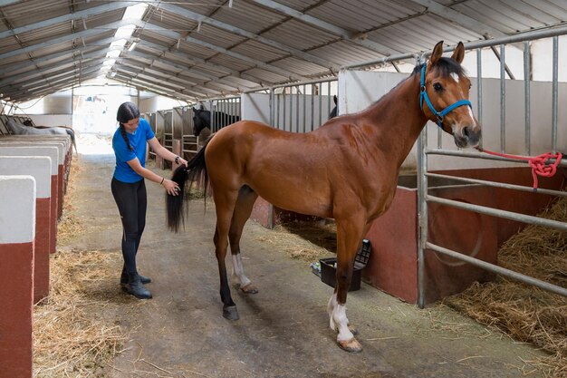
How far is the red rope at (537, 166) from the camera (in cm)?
197.1
